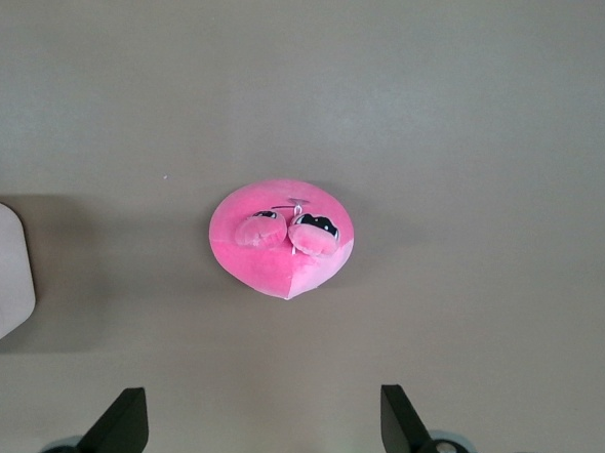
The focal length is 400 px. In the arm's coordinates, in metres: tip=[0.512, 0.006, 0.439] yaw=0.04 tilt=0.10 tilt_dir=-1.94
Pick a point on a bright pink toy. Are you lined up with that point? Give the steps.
Bright pink toy: pixel (280, 233)
Going straight down, the gripper lands at: (288, 248)
Gap right in the picture ≈ -0.006 m
Gap up in the picture ≈ 0.022 m
Picture right, in the arm's axes = (cos(yaw), sin(yaw)) = (cos(0.04), sin(0.04)) = (0.999, 0.040)
Picture up, in the arm's axes = (-sin(yaw), cos(yaw)) = (-0.040, 0.999)
Move = gap right × picture right + gap up × picture up = -0.006 × (0.999, 0.040) + 0.022 × (-0.040, 0.999) = (-0.007, 0.022) m
Goal = tip + move = (0.512, 0.006) + (-0.007, 0.022) = (0.505, 0.028) m
Length of the move = √((-0.007)² + 0.022²) = 0.023 m
Lined up (within 0.02 m)? 0.023 ≥ 0.02, so no
